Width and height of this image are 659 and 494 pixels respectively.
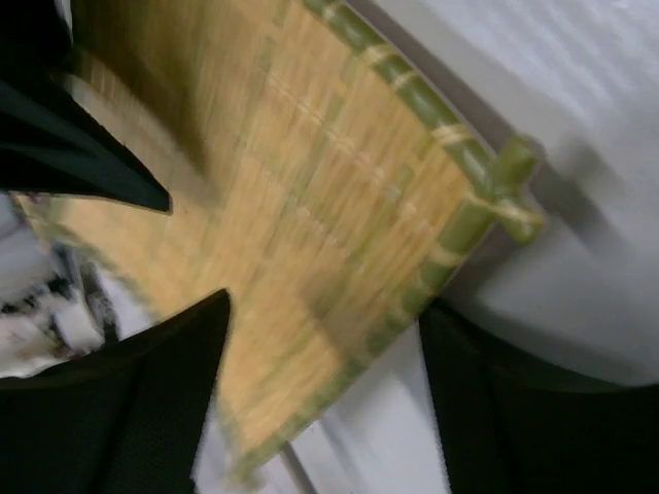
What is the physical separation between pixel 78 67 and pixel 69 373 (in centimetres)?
21.2

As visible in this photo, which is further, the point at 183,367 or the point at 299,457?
the point at 299,457

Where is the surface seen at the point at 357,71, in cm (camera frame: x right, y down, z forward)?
(0.6, -5.2, 12.2)

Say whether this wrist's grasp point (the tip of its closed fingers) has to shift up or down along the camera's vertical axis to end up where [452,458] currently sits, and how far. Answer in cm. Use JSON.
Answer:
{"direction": "down", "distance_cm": 3.7}

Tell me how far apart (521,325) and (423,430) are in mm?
79

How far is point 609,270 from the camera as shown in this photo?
0.10 meters

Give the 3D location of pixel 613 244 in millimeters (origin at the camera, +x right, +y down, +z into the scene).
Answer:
(65, 0, 95)

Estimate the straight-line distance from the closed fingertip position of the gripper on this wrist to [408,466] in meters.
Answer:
0.10

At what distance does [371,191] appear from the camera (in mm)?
135

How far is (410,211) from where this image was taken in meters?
0.13

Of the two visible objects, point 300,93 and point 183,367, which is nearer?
point 183,367

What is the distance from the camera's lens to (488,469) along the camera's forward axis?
0.261 ft

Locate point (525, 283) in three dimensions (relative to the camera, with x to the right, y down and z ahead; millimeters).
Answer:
(53, 11, 115)

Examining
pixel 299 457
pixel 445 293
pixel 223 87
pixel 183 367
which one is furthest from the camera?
pixel 299 457

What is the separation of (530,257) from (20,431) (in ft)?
0.37

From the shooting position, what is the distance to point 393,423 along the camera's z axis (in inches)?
7.38

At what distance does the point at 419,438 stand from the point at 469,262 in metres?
0.09

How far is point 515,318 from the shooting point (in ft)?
0.40

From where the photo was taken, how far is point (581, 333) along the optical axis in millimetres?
107

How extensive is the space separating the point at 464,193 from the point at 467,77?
31 mm

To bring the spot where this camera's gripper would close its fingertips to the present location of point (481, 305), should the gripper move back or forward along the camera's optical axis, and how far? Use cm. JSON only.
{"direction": "back", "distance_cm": 2.0}

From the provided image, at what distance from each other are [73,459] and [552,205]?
0.373 feet

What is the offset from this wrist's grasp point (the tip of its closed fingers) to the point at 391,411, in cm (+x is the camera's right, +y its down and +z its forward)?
(3.0, 5.8, 3.7)

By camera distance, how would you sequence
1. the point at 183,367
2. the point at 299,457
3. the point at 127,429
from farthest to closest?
the point at 299,457, the point at 183,367, the point at 127,429

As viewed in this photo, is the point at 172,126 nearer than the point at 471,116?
No

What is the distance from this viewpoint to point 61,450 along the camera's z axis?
2.44 inches

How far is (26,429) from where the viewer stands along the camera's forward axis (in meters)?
0.06
